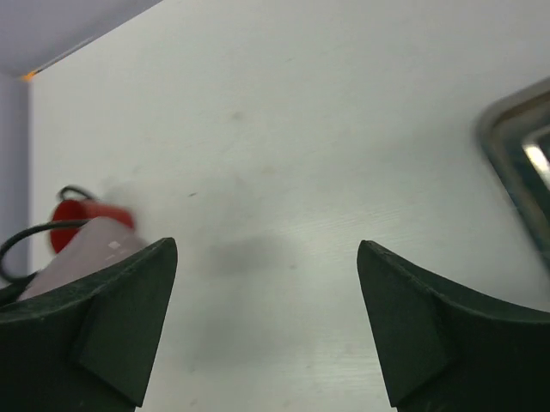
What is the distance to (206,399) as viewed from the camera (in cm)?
43.5

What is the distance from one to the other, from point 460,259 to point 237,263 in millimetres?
258

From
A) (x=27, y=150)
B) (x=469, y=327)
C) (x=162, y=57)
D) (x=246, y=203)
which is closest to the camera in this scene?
(x=469, y=327)

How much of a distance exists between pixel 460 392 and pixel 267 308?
35.8 centimetres

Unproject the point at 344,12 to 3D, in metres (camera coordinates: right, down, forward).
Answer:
(0.091, -0.246, 0.428)

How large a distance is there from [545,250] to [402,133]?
0.175 meters

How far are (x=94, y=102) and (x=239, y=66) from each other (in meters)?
0.313

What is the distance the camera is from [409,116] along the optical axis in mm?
375

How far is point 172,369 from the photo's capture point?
1.524 feet

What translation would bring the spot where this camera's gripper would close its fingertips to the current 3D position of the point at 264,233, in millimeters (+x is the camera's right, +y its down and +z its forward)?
(-8, 18, 283)

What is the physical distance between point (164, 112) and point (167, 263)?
45.9 cm

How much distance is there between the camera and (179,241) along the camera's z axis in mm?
491

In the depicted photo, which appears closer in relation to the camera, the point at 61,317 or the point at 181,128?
the point at 61,317

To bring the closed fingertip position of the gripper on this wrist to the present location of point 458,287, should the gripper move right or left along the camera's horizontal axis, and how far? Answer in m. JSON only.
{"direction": "right", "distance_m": 0.053}

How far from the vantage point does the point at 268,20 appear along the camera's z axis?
47.7 centimetres

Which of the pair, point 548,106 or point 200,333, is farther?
point 200,333

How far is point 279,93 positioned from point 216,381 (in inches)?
15.23

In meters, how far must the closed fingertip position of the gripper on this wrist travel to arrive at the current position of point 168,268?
0.042

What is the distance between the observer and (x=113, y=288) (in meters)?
0.089

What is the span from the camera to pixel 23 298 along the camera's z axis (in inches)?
9.97

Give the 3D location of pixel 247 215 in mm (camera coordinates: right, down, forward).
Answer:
(-34, 13, 448)

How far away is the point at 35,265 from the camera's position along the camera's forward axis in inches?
24.81

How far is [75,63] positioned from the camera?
0.667 m

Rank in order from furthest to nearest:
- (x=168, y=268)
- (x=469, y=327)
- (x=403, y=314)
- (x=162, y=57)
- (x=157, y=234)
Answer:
(x=162, y=57)
(x=157, y=234)
(x=168, y=268)
(x=403, y=314)
(x=469, y=327)

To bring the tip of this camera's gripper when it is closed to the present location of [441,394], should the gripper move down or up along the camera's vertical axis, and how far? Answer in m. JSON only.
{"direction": "down", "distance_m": 0.026}

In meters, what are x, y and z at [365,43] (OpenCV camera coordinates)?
(0.113, -0.197, 0.409)

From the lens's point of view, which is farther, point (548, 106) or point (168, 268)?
point (548, 106)
